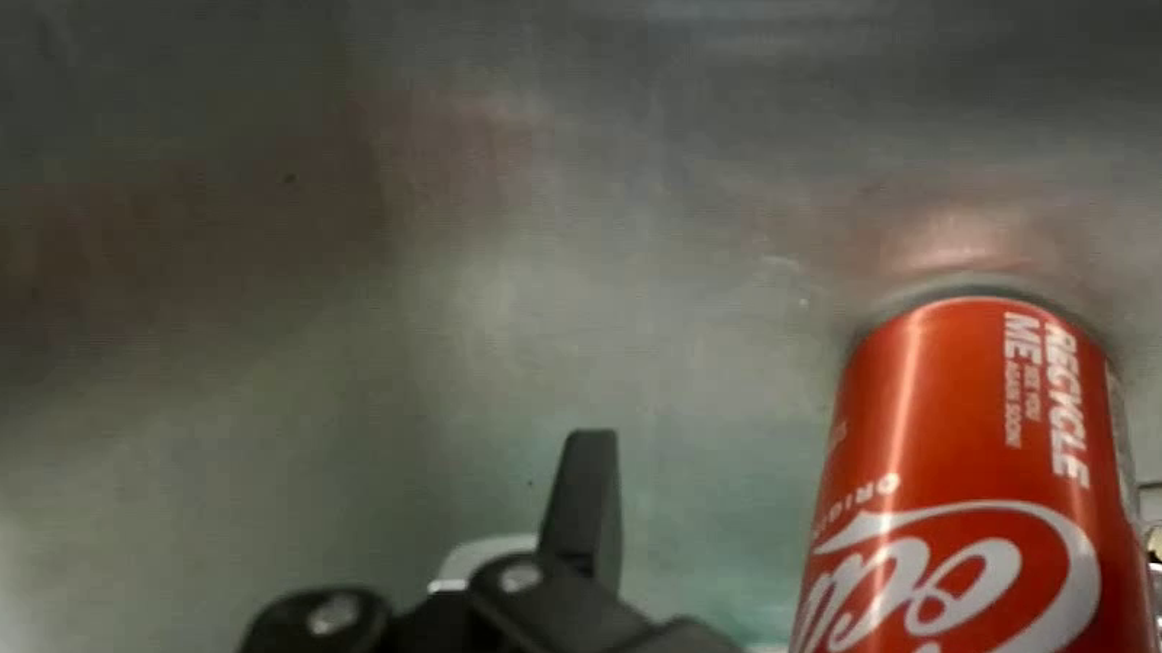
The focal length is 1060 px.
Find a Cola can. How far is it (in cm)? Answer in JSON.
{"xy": [975, 504], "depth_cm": 16.2}
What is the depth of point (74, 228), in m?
0.125
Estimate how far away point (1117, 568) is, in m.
0.158
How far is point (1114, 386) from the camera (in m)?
0.204
